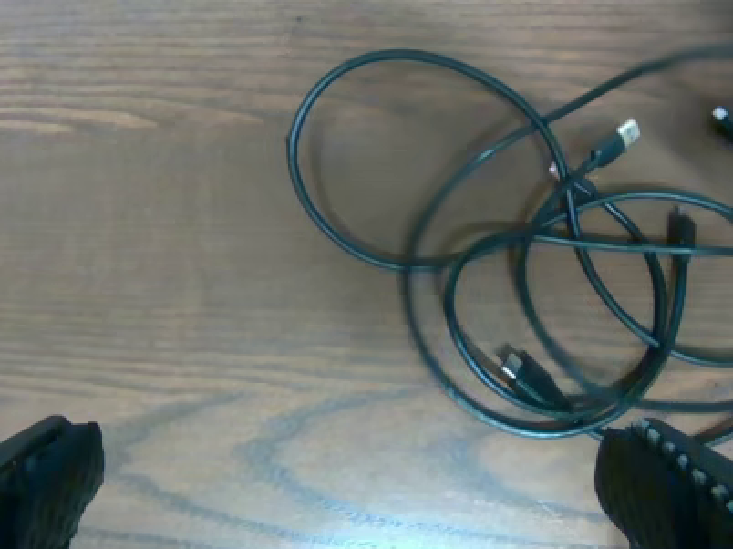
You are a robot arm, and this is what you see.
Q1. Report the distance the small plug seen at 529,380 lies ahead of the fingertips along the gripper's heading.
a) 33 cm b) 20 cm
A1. b

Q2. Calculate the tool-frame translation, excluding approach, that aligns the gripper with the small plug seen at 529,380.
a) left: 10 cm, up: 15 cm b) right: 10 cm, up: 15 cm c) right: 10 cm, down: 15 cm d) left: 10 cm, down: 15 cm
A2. c

